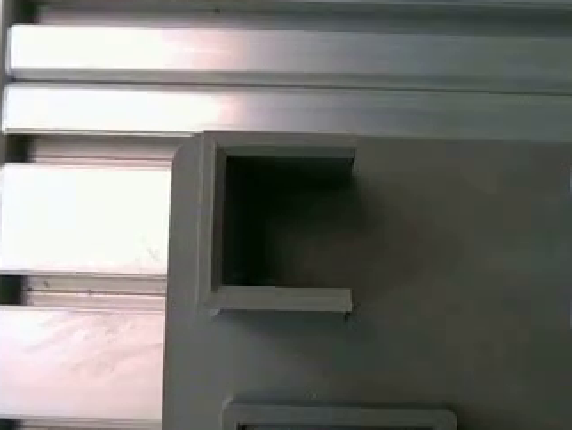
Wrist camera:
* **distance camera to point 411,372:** 0.18m
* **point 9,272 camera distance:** 0.20m
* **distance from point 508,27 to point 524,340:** 0.09m
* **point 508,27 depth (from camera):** 0.20m
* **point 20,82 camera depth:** 0.20m
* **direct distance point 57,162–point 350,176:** 0.08m
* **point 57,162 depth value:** 0.20m
